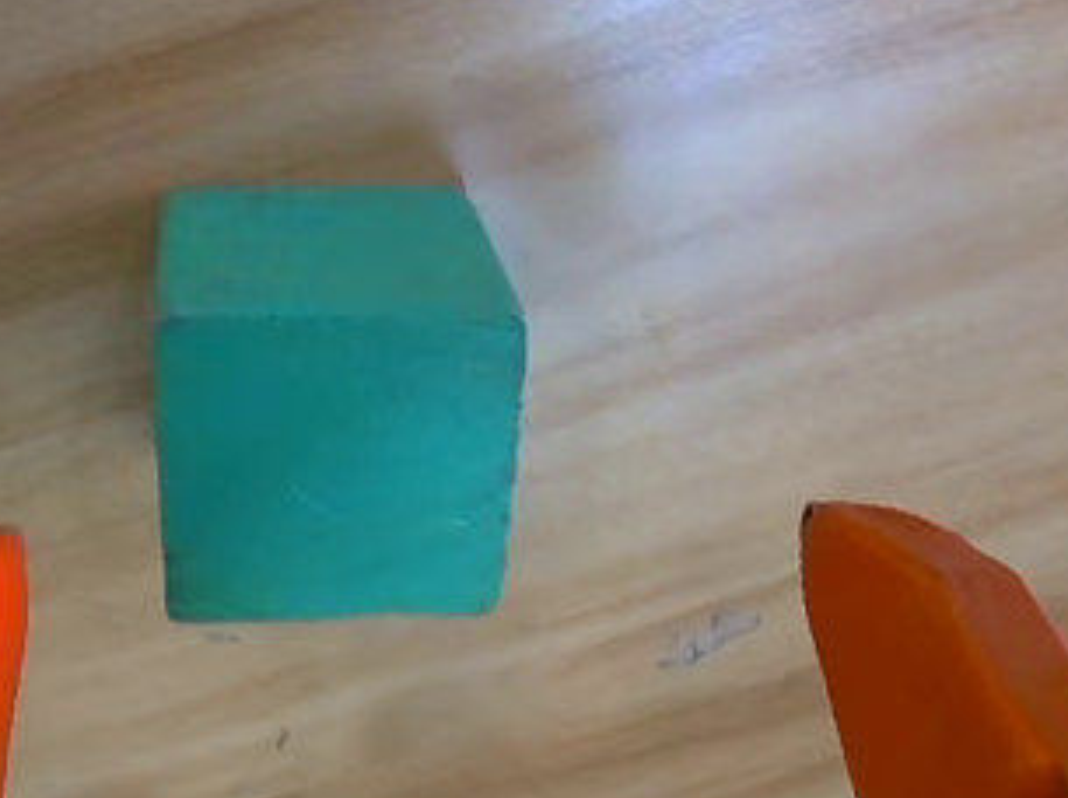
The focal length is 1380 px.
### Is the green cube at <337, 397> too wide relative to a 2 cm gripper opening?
Yep.

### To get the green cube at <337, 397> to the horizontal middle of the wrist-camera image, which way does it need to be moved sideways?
Right.

